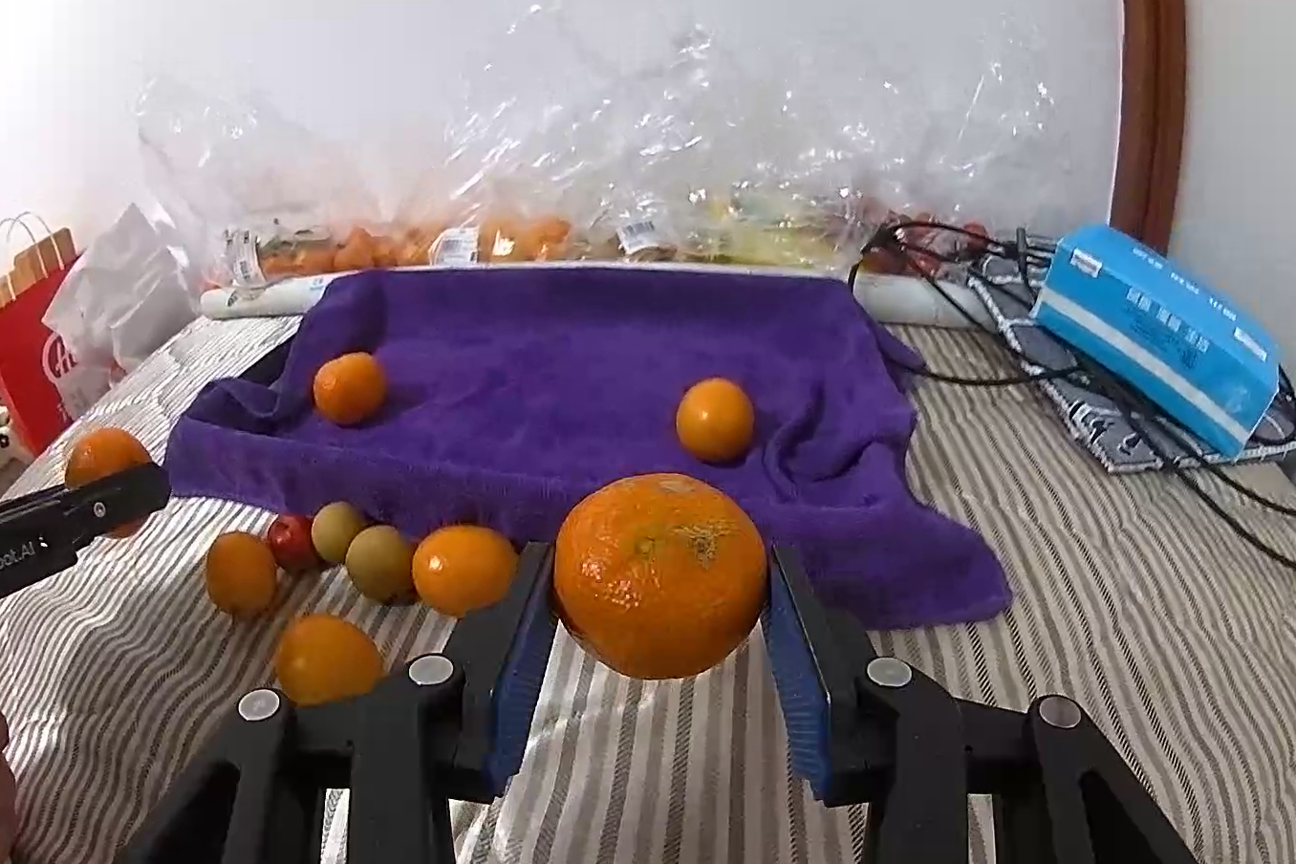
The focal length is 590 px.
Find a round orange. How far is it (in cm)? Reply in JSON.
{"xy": [657, 559], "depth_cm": 10.2}
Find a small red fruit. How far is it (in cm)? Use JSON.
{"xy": [291, 542], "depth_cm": 19.4}
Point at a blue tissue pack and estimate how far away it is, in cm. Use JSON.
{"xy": [1113, 295], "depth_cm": 24.4}
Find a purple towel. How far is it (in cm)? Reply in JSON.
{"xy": [534, 386], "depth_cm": 30.6}
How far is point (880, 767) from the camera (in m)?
0.063
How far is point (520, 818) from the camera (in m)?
0.125
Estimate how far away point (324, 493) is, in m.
0.210
